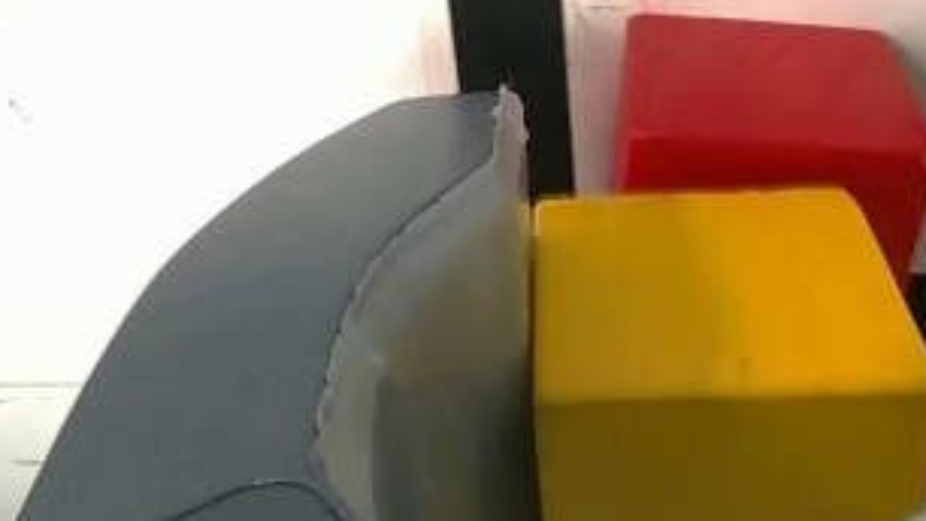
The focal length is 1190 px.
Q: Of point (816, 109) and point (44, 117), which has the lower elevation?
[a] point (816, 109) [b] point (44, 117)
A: b
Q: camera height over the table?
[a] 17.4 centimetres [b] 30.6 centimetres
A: a
